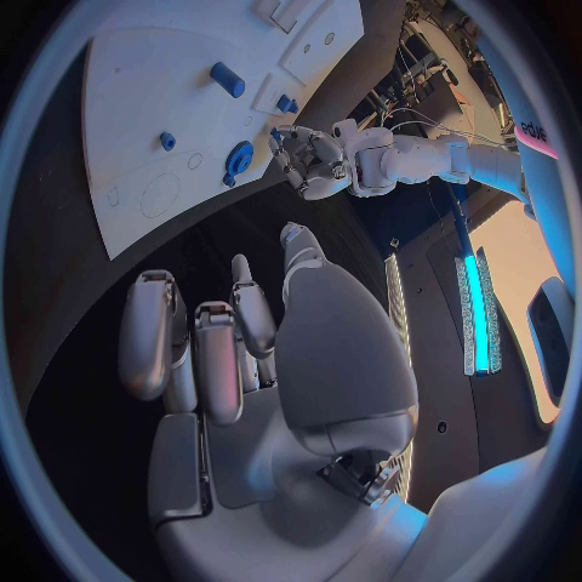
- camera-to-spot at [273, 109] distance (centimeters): 21.4
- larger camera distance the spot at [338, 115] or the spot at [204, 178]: spot at [338, 115]
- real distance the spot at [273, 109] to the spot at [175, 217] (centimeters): 23.5
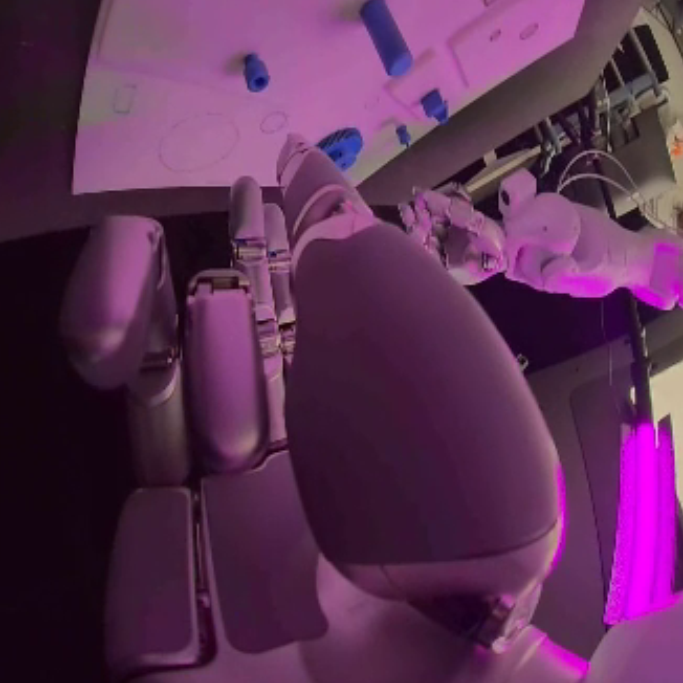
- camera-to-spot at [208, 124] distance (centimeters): 16.3
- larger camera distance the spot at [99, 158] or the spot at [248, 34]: spot at [99, 158]
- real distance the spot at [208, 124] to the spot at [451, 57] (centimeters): 21.8
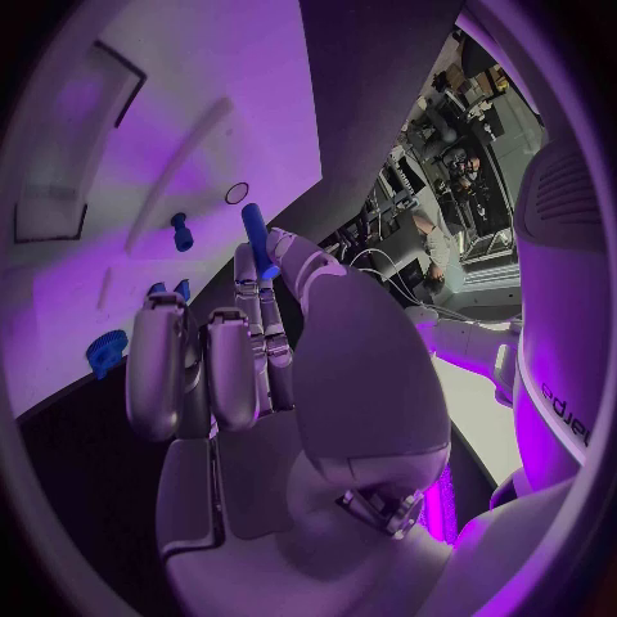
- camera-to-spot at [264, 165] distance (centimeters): 12.3
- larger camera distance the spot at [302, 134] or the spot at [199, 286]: spot at [199, 286]
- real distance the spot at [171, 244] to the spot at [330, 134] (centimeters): 17.0
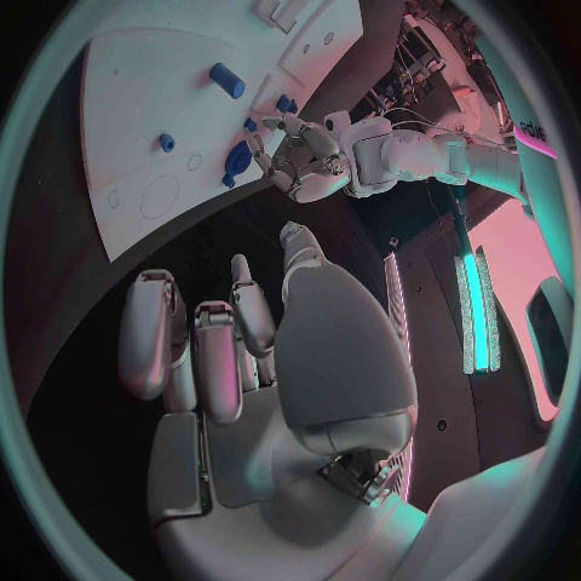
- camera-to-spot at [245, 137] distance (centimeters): 23.1
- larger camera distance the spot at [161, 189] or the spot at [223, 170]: spot at [223, 170]
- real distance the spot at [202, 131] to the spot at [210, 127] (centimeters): 1.1
